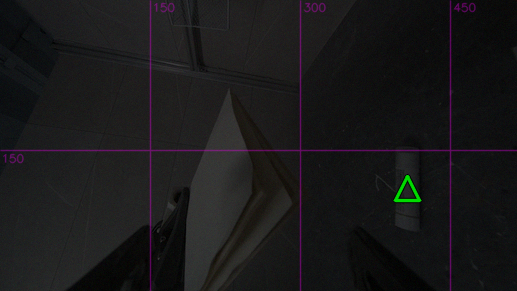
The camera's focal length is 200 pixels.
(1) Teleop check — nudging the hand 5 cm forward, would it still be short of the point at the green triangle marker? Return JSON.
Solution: {"estimate": true}
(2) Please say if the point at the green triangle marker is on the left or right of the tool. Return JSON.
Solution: {"estimate": "right"}
